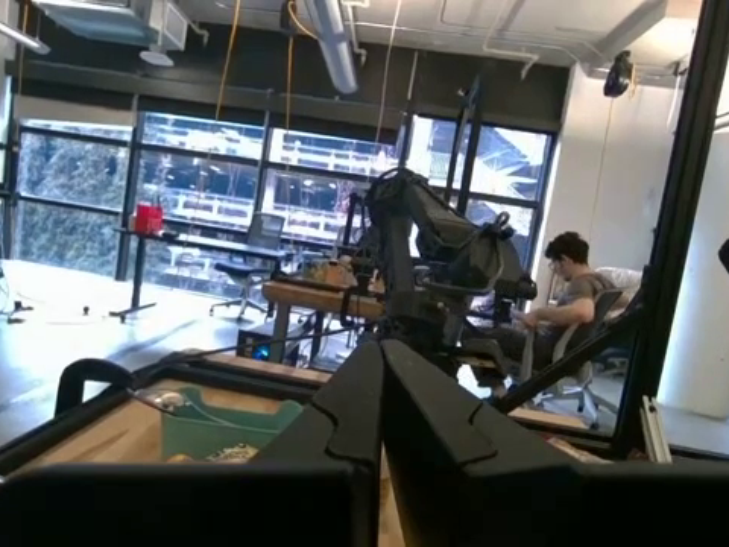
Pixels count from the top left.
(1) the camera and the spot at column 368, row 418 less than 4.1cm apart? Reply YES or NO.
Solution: NO
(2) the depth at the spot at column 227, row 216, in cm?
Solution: 450.5cm
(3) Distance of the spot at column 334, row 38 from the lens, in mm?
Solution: 3766mm
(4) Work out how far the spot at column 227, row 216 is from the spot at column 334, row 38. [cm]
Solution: 180.2cm
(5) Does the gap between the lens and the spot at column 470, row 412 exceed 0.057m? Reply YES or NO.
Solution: YES
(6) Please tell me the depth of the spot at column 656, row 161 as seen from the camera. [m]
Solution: 4.070m
